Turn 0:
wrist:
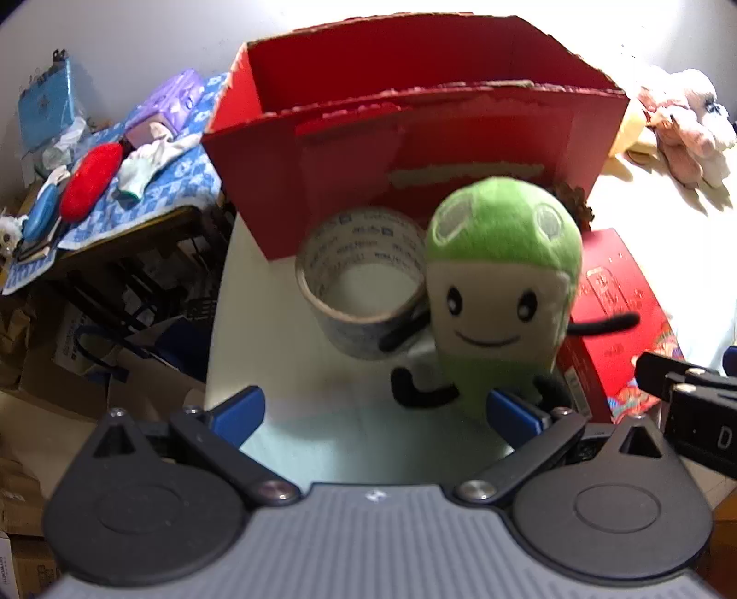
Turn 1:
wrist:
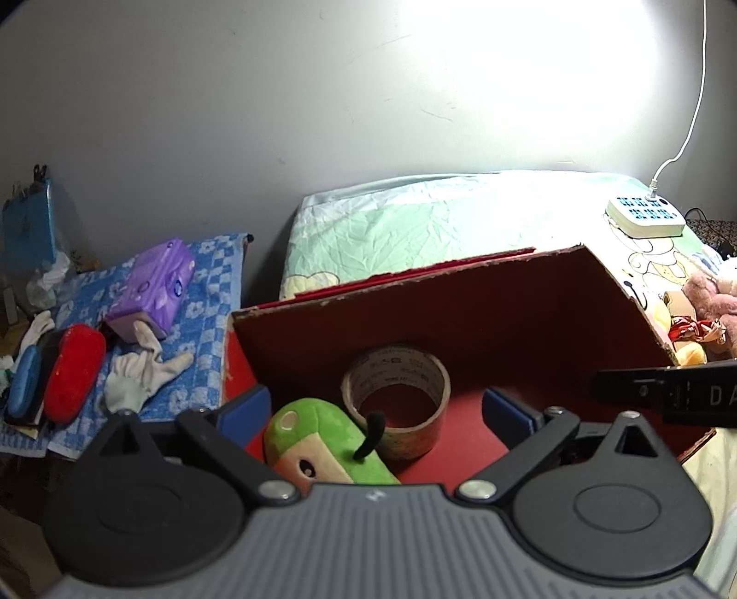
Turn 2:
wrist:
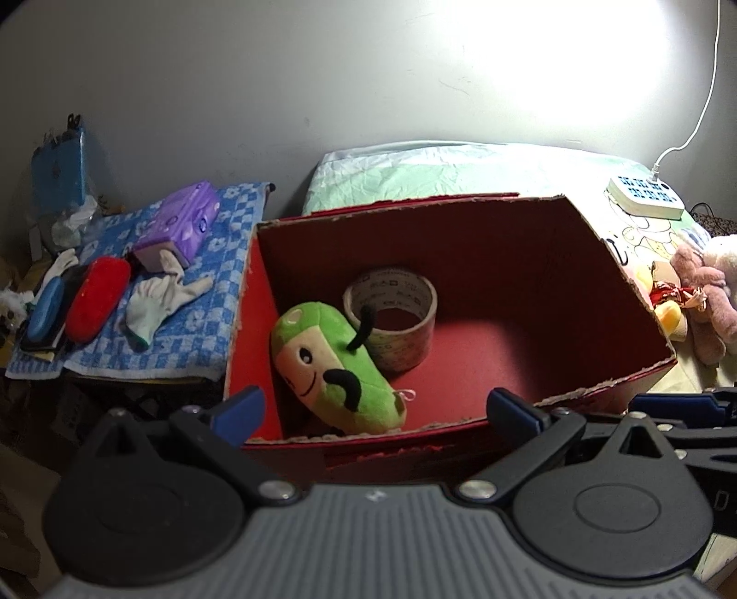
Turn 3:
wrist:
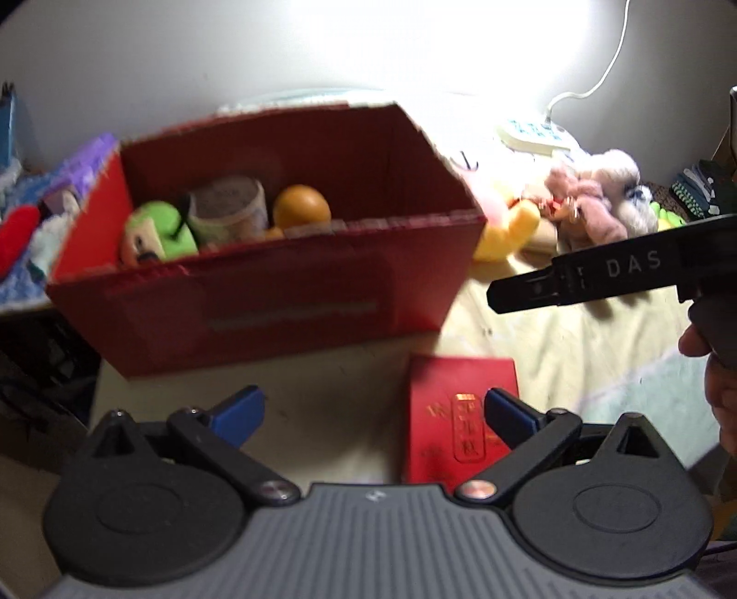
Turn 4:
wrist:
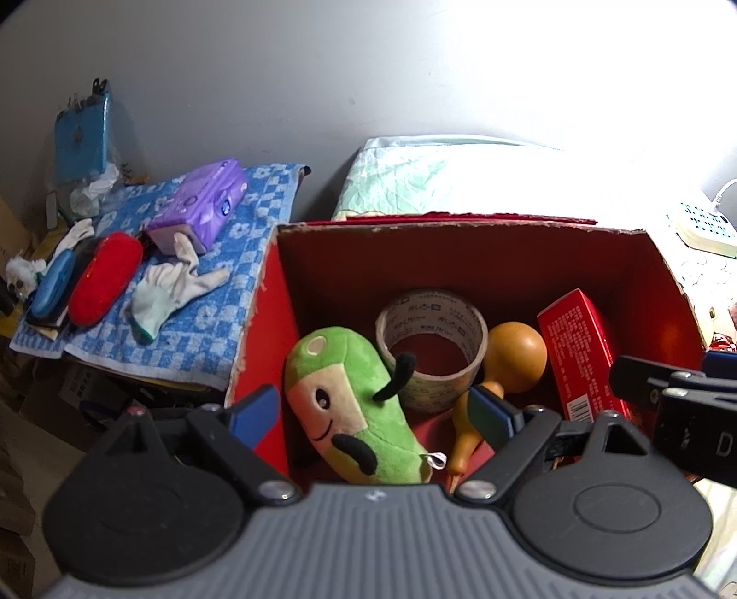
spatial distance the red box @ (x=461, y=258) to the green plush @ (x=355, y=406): 132 millimetres
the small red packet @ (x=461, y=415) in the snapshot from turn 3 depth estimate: 218 millimetres
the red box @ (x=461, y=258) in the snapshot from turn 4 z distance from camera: 251 millimetres
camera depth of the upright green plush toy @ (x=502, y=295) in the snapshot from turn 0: 150 millimetres
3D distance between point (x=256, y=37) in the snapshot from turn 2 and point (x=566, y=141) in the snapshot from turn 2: 689 millimetres
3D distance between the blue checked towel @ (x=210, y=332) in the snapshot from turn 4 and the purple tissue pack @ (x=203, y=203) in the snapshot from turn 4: 193 millimetres
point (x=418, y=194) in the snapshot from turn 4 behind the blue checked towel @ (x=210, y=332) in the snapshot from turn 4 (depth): 108 millimetres
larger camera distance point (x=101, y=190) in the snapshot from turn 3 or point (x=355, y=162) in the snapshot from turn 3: point (x=355, y=162) in the snapshot from turn 3
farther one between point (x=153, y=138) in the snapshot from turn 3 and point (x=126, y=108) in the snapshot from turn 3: point (x=126, y=108) in the snapshot from turn 3
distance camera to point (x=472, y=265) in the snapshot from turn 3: 362 millimetres
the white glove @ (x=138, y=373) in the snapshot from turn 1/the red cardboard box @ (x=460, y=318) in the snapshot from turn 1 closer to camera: the red cardboard box
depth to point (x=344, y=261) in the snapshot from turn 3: 205 millimetres
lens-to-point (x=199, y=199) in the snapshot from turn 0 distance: 378 millimetres
